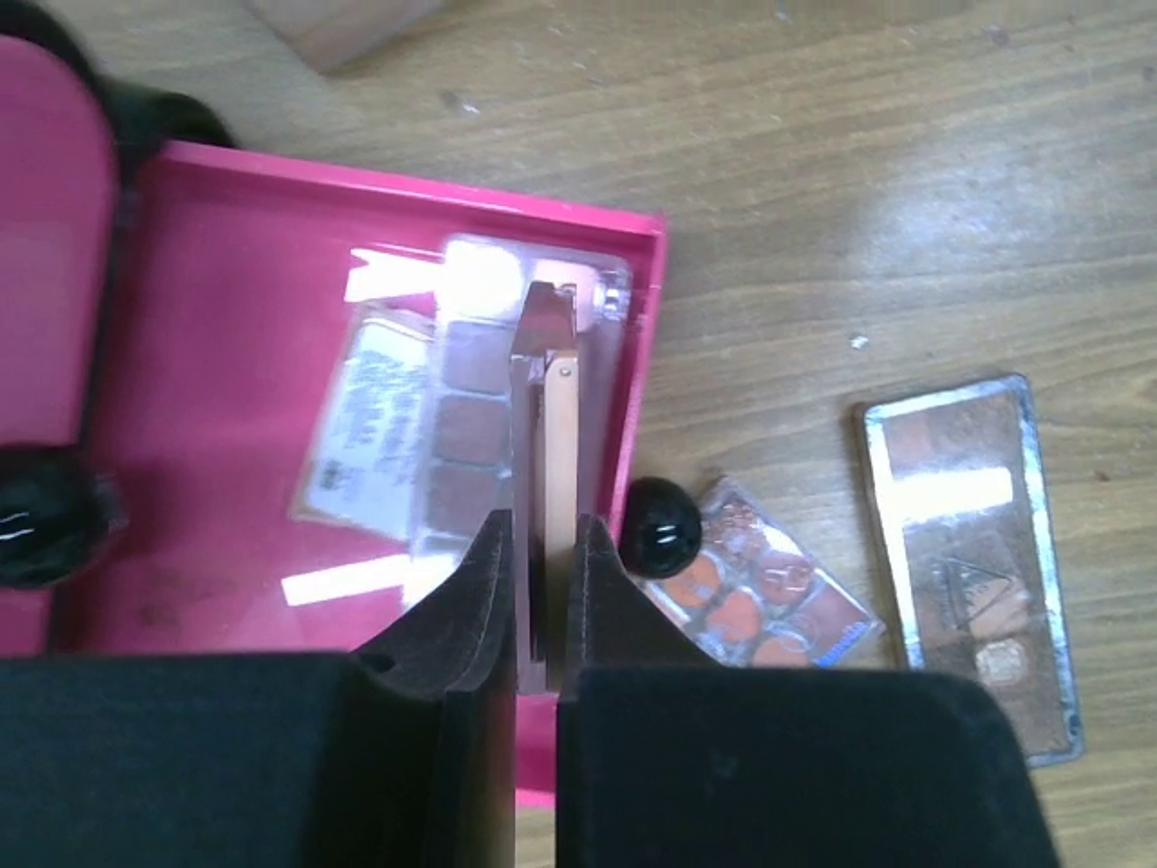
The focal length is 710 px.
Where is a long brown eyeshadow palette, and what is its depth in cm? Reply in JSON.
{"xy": [953, 456], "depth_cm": 22.1}
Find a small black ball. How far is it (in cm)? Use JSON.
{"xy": [660, 541], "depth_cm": 20.1}
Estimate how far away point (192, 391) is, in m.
0.218
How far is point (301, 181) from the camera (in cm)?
18.1
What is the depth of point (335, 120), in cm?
22.1
